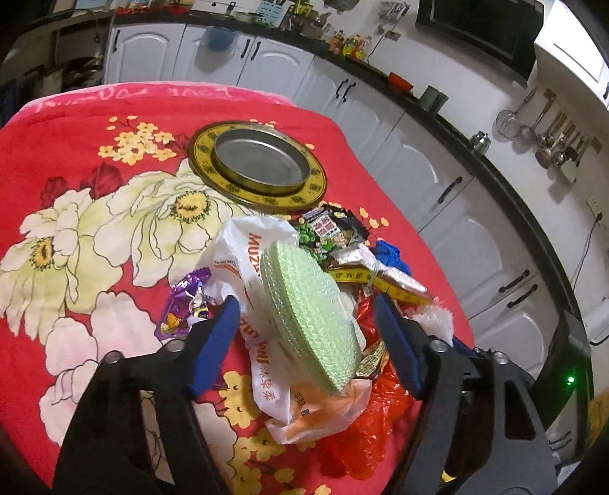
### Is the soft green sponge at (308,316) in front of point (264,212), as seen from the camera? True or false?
True.

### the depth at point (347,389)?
About 12.9 cm.

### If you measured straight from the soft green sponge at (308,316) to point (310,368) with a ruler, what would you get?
About 2.6 cm.

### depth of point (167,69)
About 85.4 cm.

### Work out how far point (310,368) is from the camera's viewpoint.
About 9.7 cm.

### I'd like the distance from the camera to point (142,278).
About 14.8 cm.

